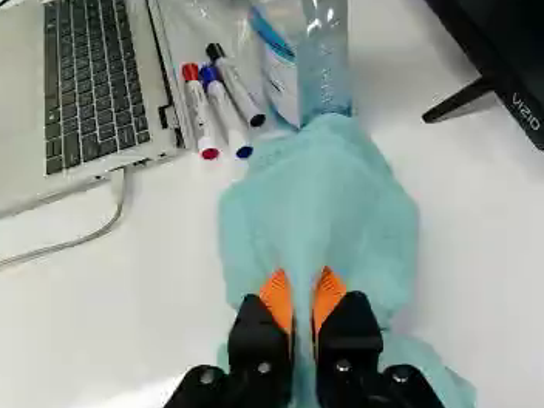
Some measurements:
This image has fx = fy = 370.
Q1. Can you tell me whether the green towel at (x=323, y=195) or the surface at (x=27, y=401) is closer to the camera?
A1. green towel at (x=323, y=195)

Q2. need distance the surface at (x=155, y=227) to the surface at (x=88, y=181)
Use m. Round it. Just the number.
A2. 0.08

